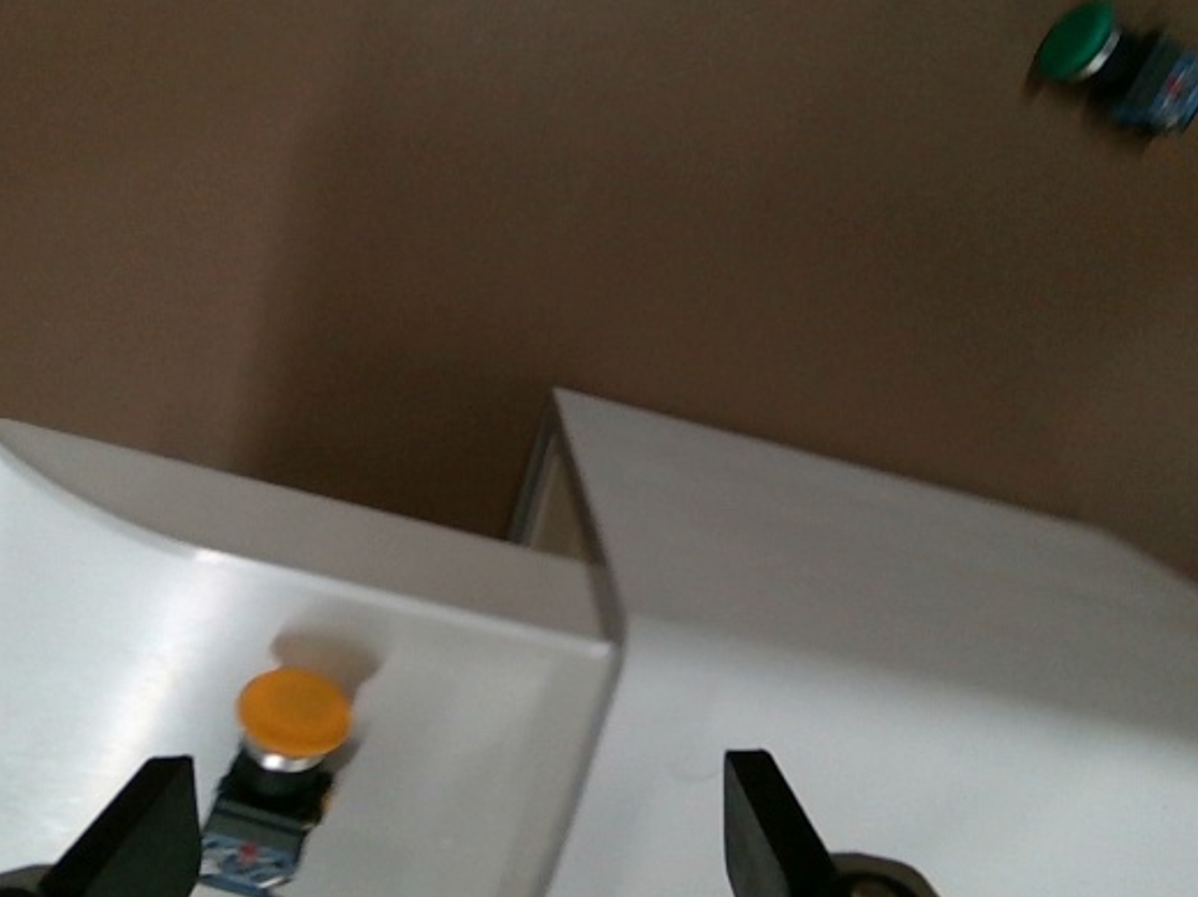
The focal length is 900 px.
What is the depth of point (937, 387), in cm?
52.7
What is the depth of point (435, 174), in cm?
47.9
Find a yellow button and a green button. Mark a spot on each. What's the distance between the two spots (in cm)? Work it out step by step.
Yellow button: pixel (292, 710), depth ~ 30.2 cm
Green button: pixel (1088, 24), depth ~ 44.5 cm
Difference in the image plane ~ 47.1 cm
Depth difference = 44.5 - 30.2 = 14.3 cm
Total distance = sqrt(difference in the image plane**2 + depth difference**2) = sqrt(47.1**2 + 14.3**2) = 49.2 cm
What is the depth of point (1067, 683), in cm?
28.8
